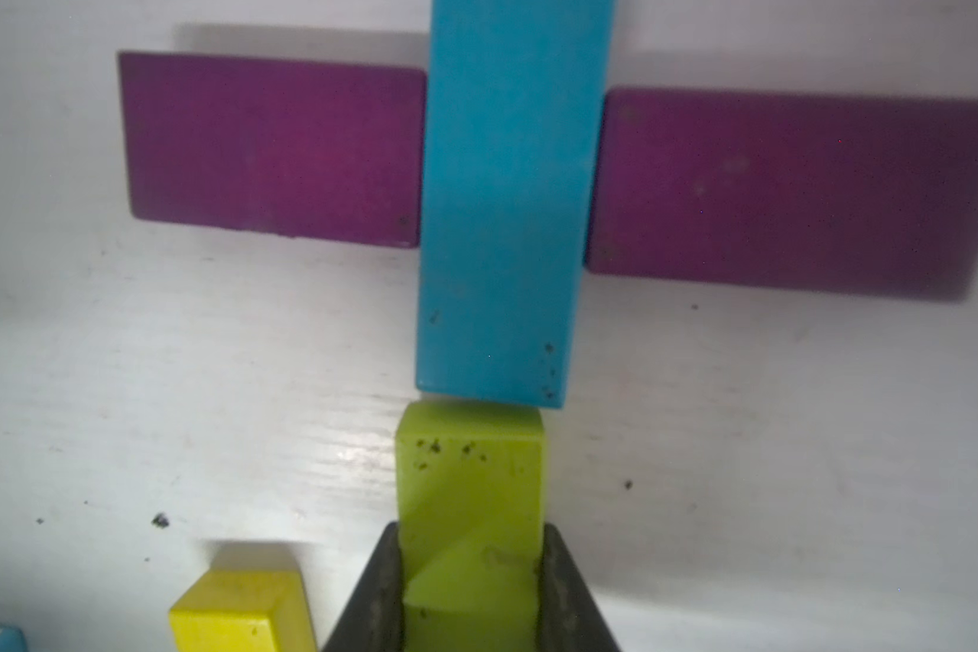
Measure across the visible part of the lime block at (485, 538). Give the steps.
True span ≈ 2.8 cm
Opposite edges: (399, 538), (542, 538)
Span in pixels = 542 − 399 = 143 px
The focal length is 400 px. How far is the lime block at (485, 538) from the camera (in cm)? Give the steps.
Distance = focal length × true span ÷ span in pixels = 400 × 2.8 ÷ 143 = 7.8 cm
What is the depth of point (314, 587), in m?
0.109
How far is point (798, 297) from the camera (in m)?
0.079
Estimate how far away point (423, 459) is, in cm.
7.6
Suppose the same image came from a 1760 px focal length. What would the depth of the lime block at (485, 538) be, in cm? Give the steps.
Distance = focal length × true span ÷ span in pixels = 1760 × 2.8 ÷ 143 = 34.5 cm
